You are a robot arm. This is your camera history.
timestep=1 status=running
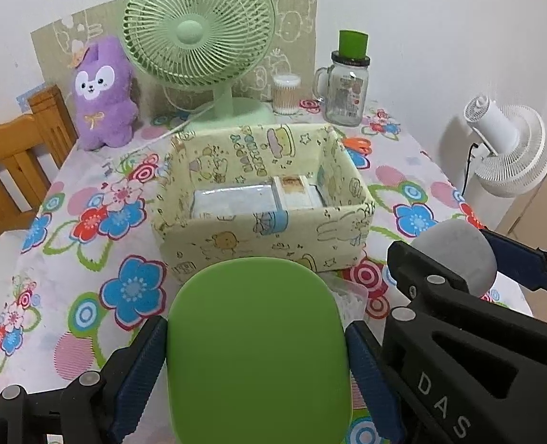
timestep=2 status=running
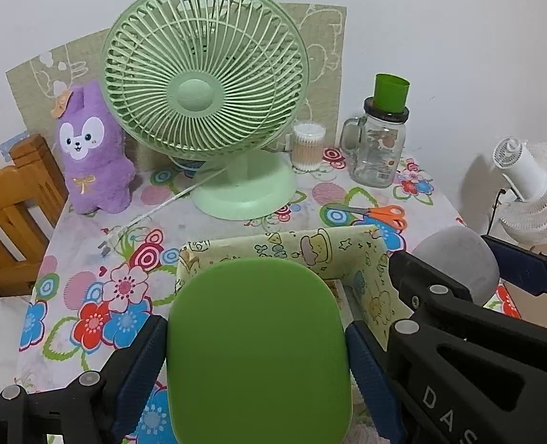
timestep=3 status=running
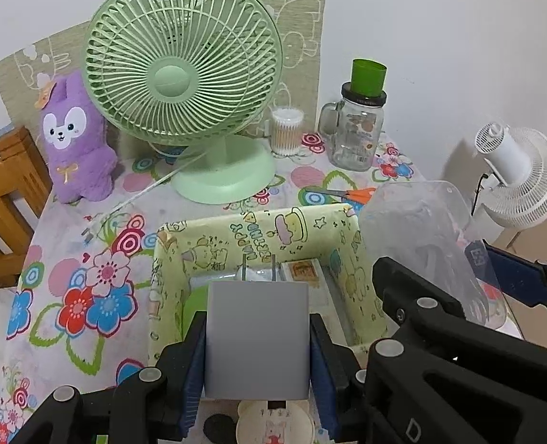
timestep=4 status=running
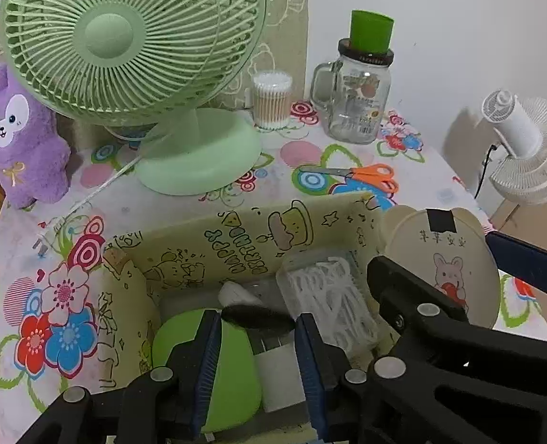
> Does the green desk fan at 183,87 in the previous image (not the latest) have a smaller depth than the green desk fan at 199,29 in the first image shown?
Yes
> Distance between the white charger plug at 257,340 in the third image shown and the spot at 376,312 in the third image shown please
0.174 meters
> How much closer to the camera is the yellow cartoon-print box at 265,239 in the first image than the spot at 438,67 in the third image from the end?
0.229 meters
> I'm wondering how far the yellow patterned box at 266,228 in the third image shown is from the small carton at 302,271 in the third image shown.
0.067 meters
